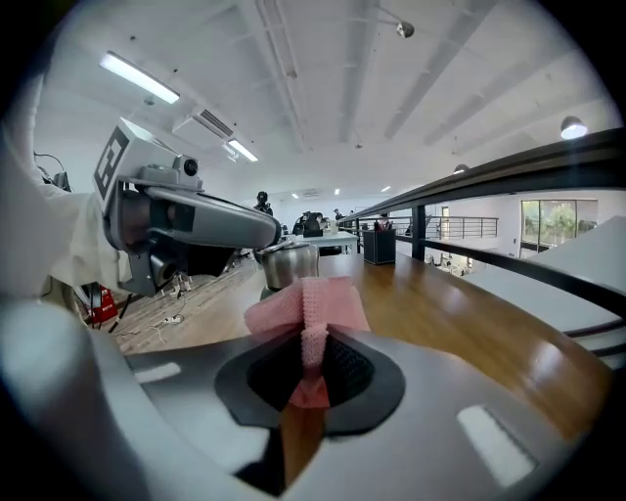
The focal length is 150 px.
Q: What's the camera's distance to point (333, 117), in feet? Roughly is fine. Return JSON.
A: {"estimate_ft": 10}
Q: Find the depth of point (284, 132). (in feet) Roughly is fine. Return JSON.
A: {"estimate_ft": 11}
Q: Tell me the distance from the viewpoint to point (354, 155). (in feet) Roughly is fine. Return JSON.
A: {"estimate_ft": 14}
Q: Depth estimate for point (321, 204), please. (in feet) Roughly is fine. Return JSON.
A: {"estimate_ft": 17}
